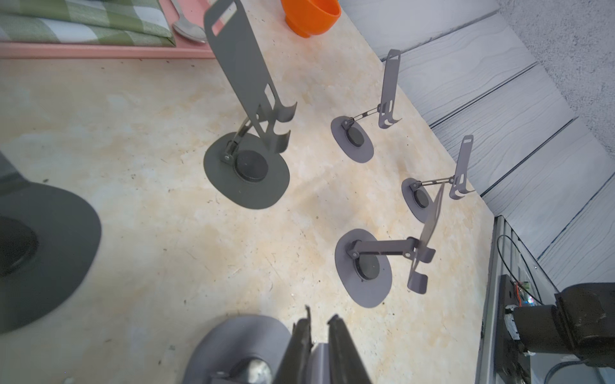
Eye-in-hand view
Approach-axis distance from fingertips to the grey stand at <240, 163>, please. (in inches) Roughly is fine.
In the pointing direction, the distance still to close between the jaws and the grey stand at <240, 163> is 6in.

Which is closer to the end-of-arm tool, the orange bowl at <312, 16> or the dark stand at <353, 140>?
Considering the orange bowl and the dark stand at <353, 140>, the one nearest the gripper tips turns out to be the dark stand.

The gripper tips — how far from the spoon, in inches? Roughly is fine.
The spoon sits 12in from the gripper's fingertips.

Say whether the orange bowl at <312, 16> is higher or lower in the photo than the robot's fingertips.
The orange bowl at <312, 16> is higher in the photo.

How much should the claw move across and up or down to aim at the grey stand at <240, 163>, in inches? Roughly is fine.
To point right at the grey stand at <240, 163>, I need to shift 3in left and 1in up.

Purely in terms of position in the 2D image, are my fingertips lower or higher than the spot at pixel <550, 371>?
In the 2D image, the fingertips appear higher than the spot at pixel <550, 371>.

